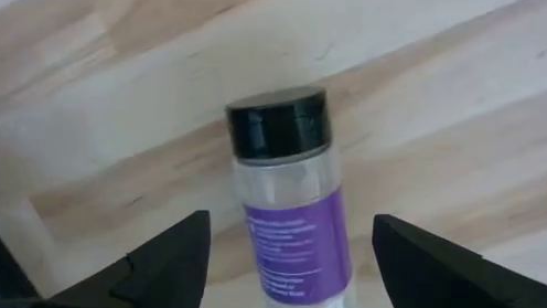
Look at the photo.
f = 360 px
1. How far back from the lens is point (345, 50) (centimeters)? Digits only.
17.4
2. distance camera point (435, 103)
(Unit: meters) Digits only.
0.183
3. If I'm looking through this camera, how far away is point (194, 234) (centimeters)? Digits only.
8.8
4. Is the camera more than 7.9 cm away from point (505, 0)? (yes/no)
Yes
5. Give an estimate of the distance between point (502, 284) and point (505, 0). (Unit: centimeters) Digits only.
15.5
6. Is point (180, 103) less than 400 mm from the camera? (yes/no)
Yes
